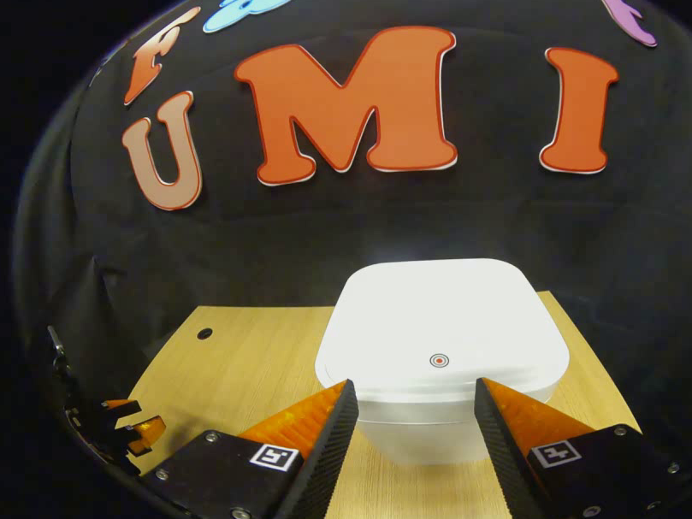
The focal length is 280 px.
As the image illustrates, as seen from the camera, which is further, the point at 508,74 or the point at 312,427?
the point at 508,74

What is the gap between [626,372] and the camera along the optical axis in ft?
1.300

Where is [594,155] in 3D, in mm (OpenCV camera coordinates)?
(406, -218, 290)

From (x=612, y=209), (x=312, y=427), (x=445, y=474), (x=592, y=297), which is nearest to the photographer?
(x=312, y=427)

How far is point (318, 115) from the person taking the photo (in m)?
0.365

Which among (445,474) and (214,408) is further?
(214,408)

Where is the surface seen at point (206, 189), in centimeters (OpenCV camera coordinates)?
(-29.3, -15.9, 49.2)

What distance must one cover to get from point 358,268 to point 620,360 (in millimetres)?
808

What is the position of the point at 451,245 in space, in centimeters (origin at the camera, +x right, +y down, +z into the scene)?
(19.2, -3.0, 47.4)

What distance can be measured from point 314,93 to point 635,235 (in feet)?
2.327

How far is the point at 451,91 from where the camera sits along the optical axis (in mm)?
304

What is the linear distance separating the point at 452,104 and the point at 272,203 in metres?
0.359

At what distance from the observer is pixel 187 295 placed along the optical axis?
723mm

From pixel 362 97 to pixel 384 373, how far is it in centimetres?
39.3

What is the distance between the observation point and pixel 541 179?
0.353 m

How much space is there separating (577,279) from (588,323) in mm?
195

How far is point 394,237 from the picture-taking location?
1.598ft

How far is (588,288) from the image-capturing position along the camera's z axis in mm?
458

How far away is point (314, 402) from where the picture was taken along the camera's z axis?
0.120 meters

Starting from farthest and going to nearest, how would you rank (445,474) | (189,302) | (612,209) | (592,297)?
1. (189,302)
2. (592,297)
3. (612,209)
4. (445,474)

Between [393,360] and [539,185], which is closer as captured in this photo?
[393,360]

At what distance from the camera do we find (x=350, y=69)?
31.0 cm

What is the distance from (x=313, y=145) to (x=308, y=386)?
1.437 feet
